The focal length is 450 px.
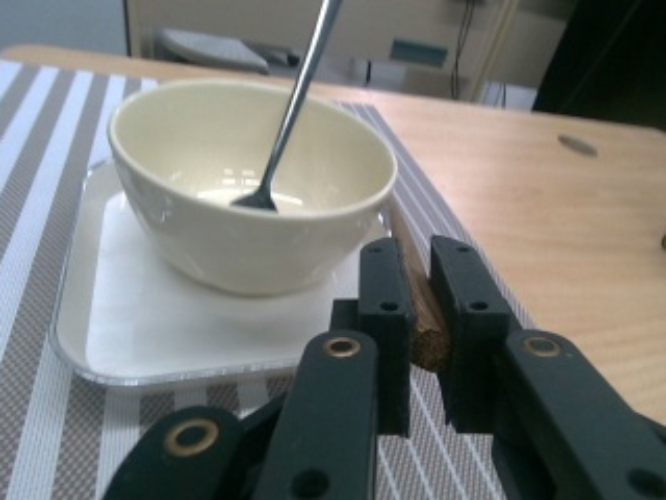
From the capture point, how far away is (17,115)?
0.980 ft

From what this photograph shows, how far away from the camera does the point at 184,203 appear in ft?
0.514

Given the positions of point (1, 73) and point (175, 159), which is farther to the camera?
point (1, 73)

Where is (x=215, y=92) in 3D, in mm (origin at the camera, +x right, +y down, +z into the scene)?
(-59, -79, 233)

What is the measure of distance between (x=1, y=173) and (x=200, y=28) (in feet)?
4.204

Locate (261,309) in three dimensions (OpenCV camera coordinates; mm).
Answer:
(-32, 27, 210)

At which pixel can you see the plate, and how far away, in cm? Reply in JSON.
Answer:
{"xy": [105, 313], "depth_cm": 19.1}

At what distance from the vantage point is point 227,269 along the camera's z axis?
0.182 meters

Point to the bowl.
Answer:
[240, 196]

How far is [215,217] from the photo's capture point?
157mm

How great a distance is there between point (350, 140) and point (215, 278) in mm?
102

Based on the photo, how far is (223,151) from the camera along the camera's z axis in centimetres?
24.5

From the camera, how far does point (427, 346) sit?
8.4 centimetres

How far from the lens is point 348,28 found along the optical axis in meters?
1.443

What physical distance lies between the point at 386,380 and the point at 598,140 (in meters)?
0.573

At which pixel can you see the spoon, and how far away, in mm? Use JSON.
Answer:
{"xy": [292, 103], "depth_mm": 238}

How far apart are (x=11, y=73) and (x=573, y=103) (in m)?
1.525

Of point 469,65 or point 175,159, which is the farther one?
point 469,65

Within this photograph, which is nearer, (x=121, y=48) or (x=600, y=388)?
(x=600, y=388)

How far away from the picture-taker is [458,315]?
7.7 centimetres
